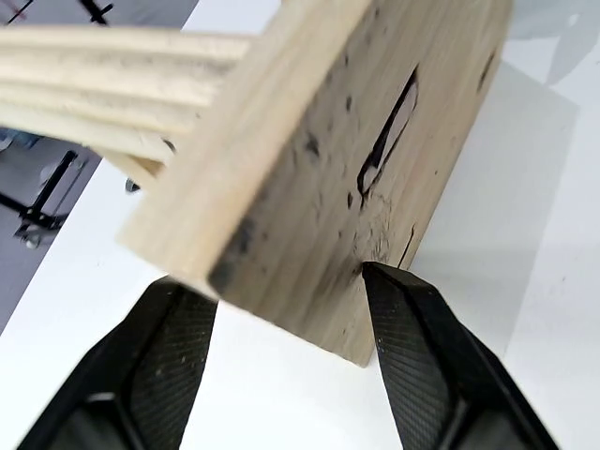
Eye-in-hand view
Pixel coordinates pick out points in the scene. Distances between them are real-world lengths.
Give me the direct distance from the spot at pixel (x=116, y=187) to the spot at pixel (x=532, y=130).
42 cm

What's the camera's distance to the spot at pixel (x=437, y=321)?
6 cm

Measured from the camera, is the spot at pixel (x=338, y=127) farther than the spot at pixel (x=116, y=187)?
no

